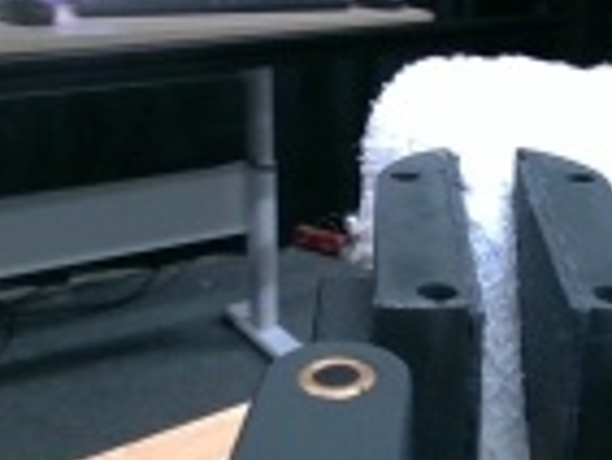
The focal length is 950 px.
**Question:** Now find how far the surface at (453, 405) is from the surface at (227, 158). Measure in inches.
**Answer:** 87.0

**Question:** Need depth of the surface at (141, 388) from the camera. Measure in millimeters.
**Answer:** 1865

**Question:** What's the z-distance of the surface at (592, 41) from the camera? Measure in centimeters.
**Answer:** 148.8

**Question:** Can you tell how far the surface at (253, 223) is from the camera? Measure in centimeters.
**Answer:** 194.0

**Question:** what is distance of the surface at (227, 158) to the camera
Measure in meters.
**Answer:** 2.274

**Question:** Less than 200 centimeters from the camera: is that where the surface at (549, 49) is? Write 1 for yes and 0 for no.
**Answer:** 1

